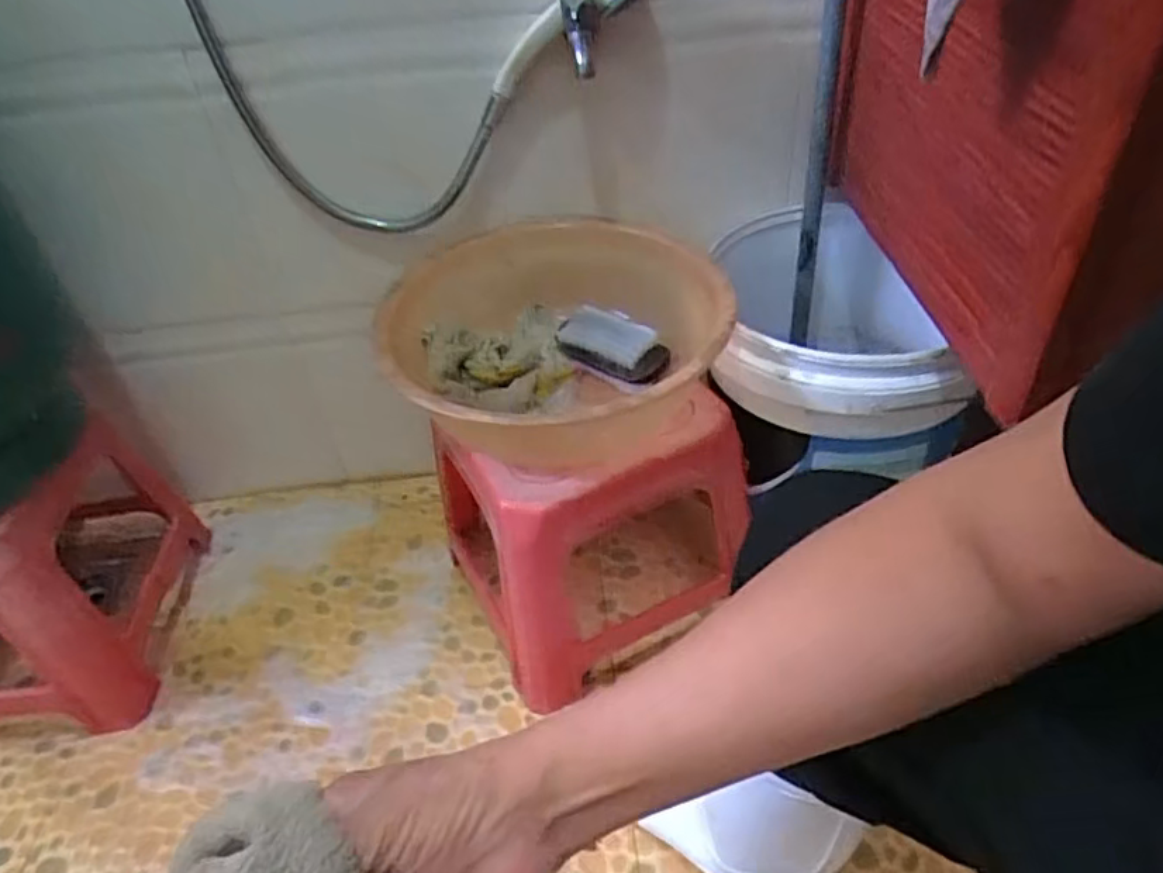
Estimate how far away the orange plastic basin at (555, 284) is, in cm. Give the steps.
Endpoints: (374, 327), (734, 327)
Physical size ≈ 36.5 cm
Apparent size = 734 - 374 = 360 px
Focal length ≈ 800 px
Depth = focal length * physical size / apparent size = 800 * 36.5 / 360 = 81.1 cm
